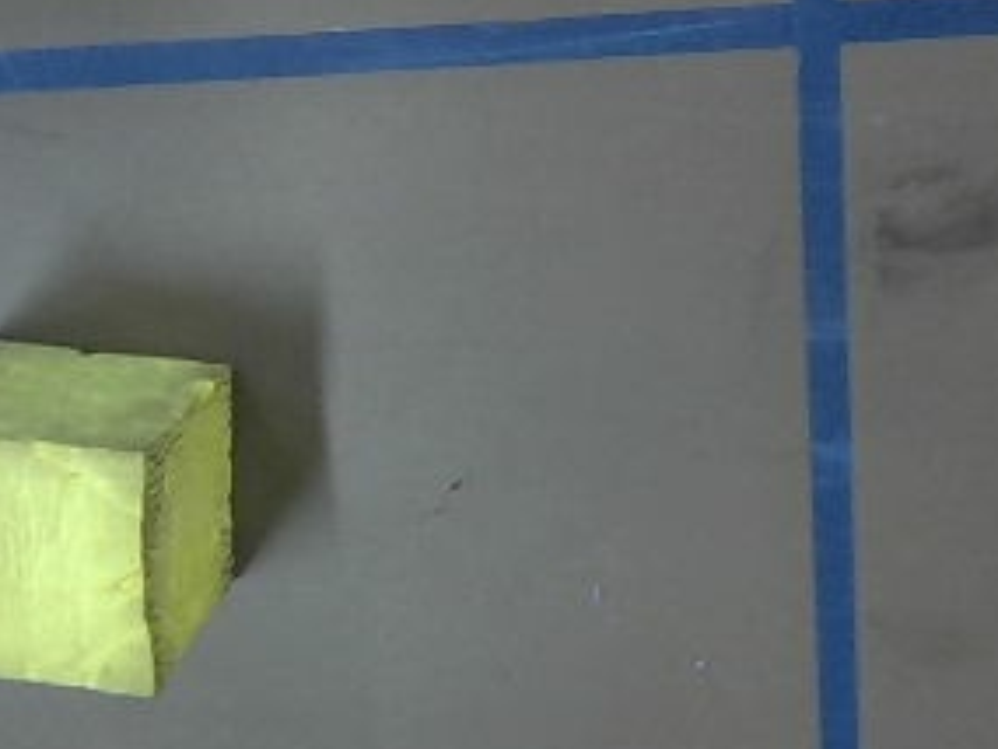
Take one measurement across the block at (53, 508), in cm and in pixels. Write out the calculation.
Real span ≈ 7.9 cm
Edge pixels: (35, 680), (71, 350)
Span in the image = √((71 − 35)² + (680 − 350)²) = 332 px
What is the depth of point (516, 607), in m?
0.412
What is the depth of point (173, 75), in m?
0.380
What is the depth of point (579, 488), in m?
0.401
